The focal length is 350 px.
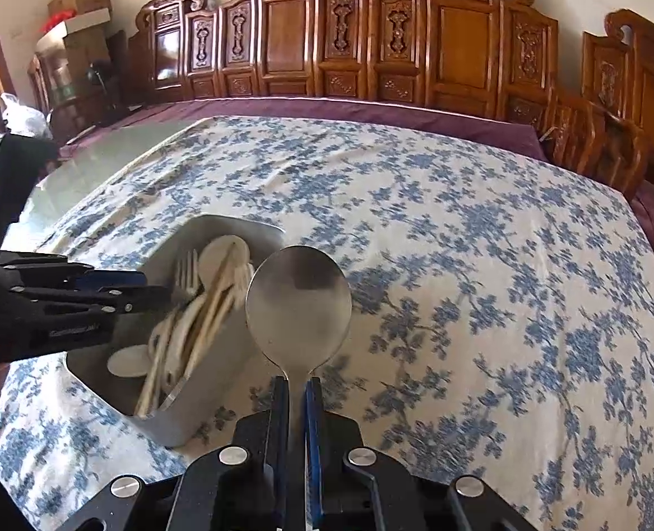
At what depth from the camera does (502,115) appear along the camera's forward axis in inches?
41.55

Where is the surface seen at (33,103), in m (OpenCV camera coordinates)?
(-1.672, -1.039, 1.314)

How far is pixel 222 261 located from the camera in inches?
13.07

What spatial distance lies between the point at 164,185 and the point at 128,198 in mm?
69

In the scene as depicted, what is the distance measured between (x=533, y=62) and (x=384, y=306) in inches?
47.21

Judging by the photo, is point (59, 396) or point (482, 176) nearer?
point (59, 396)

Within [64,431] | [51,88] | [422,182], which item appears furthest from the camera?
[51,88]

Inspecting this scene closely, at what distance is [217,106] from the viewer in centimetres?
131.7

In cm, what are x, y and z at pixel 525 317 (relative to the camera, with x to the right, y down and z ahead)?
(19.5, 4.5, 29.4)

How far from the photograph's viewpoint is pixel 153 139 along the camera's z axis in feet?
2.425

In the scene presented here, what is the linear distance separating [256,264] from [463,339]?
0.711ft

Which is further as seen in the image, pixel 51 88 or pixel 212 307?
pixel 51 88

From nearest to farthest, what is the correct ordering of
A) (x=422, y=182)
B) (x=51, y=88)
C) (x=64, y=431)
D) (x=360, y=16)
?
(x=64, y=431) → (x=422, y=182) → (x=360, y=16) → (x=51, y=88)

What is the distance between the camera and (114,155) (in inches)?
27.59

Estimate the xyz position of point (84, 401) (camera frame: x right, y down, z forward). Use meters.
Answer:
(-0.218, 0.118, 0.236)

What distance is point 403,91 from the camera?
1171mm

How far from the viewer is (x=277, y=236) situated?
31.8 cm

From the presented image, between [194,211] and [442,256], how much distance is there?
1.077 feet

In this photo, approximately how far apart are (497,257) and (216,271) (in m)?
0.304

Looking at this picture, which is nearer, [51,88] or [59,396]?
[59,396]

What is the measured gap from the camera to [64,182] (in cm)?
64.6

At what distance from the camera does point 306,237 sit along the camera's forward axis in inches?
15.45

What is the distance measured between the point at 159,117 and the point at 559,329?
5.294 feet
